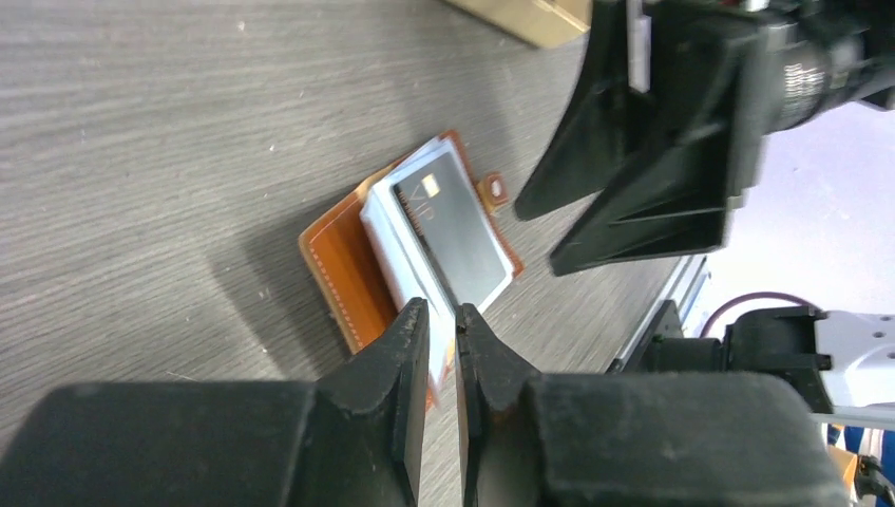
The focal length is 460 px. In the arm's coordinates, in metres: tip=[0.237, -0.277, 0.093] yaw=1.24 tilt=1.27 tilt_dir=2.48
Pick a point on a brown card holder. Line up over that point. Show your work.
Brown card holder: pixel (334, 243)
Where the gripper would land: (365, 320)
Offset right in the image ≈ -0.016 m
Offset up in the image ≈ 0.027 m
Image right, in the arm's axes = (cos(yaw), sin(yaw)) = (cos(1.24), sin(1.24)) = (0.325, 0.946)
Image up, in the arm's axes = (-sin(yaw), cos(yaw)) = (-0.946, 0.325)
Move = offset right × image right + offset up × image up = -0.016 × (0.325, 0.946) + 0.027 × (-0.946, 0.325) = (-0.031, -0.006) m
New position = tip + move = (0.237, -0.277) + (-0.031, -0.006) = (0.206, -0.283) m
Length of the move = √((-0.031)² + (-0.006)²) = 0.032 m
Already lined up (within 0.02 m)? 0.032 ≥ 0.02, so no
